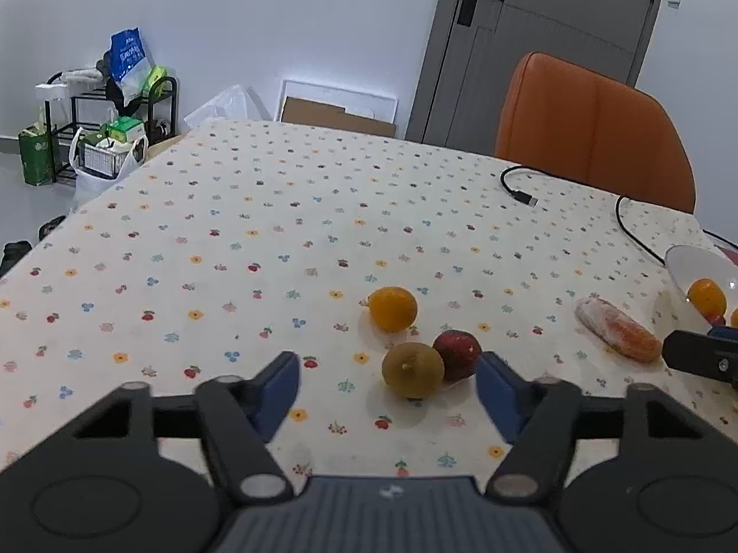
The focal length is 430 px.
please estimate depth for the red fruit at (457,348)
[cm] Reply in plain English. The distance from the camera to the red fruit at (457,348) is 20.1 cm.
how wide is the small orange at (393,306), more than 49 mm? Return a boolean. false
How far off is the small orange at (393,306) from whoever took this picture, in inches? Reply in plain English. The range from the camera to the small orange at (393,306) is 8.8 in.
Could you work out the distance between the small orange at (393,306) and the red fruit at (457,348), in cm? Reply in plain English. The 3D distance between the small orange at (393,306) and the red fruit at (457,348) comes to 4.2 cm.
